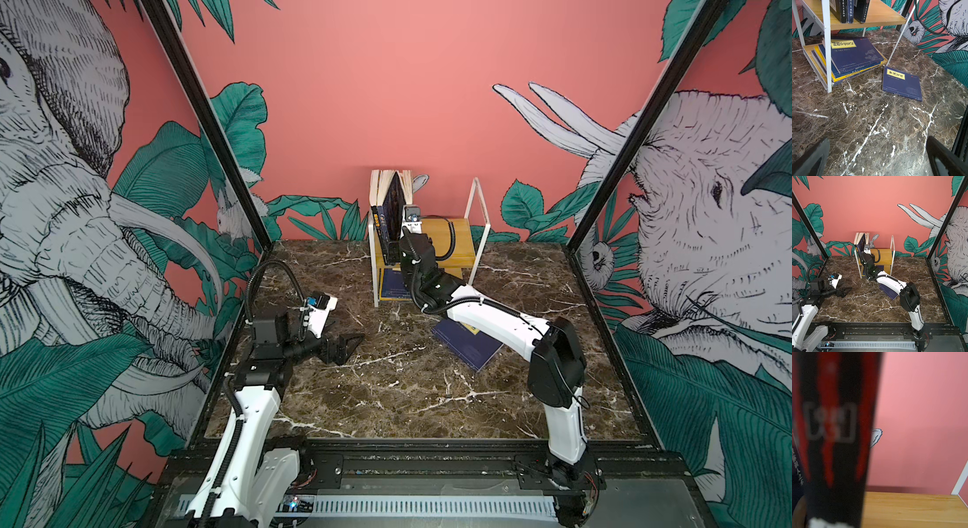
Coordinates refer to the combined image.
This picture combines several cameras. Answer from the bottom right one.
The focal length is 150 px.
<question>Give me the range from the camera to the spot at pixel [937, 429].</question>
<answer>41.7 cm</answer>
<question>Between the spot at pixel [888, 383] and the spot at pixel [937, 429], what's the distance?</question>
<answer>15.8 cm</answer>
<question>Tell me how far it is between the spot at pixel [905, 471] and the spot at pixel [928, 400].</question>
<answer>18.0 cm</answer>
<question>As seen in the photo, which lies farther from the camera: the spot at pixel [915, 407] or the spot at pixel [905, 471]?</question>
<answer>the spot at pixel [905, 471]</answer>
